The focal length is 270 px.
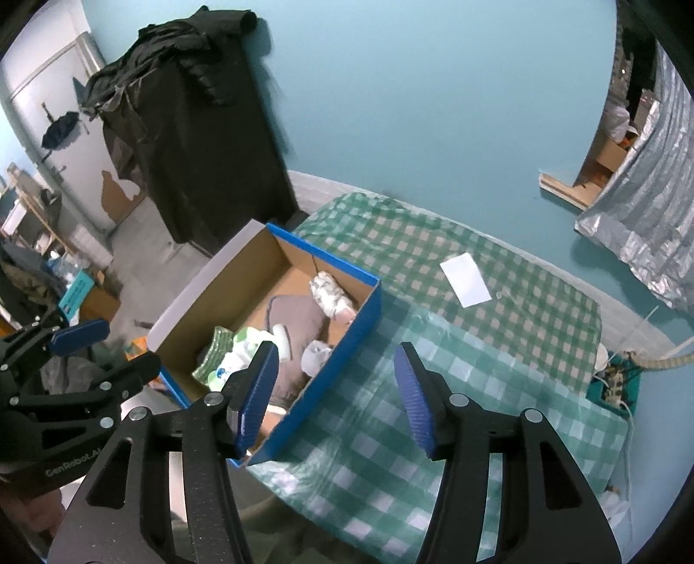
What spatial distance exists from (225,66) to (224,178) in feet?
1.452

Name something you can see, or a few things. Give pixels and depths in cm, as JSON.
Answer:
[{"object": "white paper", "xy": [466, 280], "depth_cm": 81.3}, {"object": "pale patterned roll", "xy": [330, 295], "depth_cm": 42.2}, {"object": "checked cloth", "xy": [434, 347], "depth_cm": 40.8}, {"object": "small grey sock", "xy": [315, 355], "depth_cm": 36.6}, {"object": "brown cloth", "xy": [299, 321], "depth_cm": 43.0}]

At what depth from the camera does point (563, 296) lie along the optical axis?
0.701 metres

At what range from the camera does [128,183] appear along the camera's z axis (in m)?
2.019

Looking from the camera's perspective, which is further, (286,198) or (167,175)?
(286,198)

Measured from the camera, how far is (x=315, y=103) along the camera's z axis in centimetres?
79.4

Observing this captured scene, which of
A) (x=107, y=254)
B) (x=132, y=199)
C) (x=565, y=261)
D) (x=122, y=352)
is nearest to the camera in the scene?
(x=565, y=261)

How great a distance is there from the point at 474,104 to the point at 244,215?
0.976 metres

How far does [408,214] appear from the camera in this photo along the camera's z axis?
963mm

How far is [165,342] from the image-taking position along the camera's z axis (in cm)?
35.7

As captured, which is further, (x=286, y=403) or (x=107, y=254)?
(x=107, y=254)

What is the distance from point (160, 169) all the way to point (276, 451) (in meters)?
0.891

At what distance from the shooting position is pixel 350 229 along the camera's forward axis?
1006mm

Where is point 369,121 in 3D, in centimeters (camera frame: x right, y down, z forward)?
(10.8, -51.7, 75.6)

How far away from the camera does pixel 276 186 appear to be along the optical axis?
119.3 cm

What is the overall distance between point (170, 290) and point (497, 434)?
1816 millimetres

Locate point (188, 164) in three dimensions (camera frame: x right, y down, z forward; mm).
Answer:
(-508, -399, 759)

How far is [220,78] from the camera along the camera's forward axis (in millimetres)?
636
